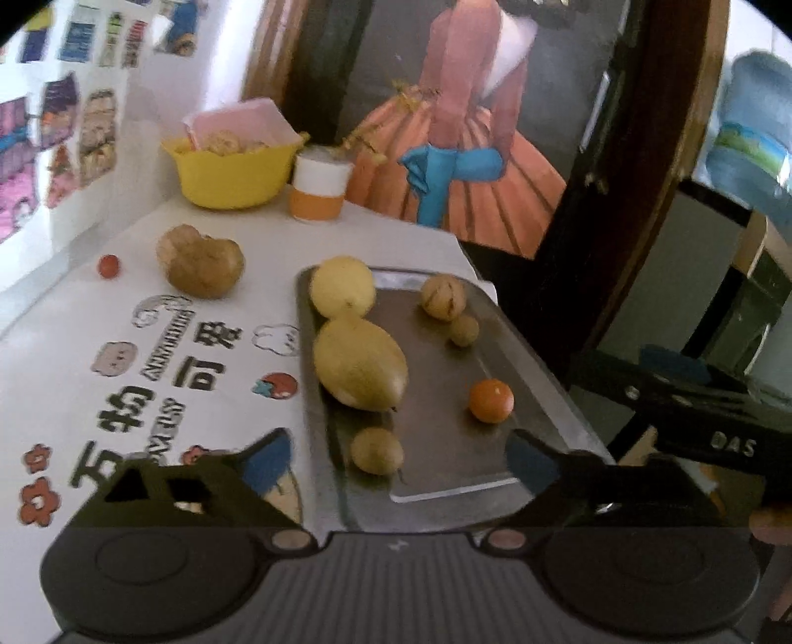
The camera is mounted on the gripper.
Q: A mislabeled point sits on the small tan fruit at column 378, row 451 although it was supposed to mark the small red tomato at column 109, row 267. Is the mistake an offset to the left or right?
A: Right
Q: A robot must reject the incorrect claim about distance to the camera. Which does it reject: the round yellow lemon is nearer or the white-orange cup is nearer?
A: The white-orange cup is nearer
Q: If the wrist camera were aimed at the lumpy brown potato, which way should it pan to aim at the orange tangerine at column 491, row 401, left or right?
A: Right
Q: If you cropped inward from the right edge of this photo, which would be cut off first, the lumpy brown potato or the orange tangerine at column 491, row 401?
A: The orange tangerine
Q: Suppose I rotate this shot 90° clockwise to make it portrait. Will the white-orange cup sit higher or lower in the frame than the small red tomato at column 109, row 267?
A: Lower
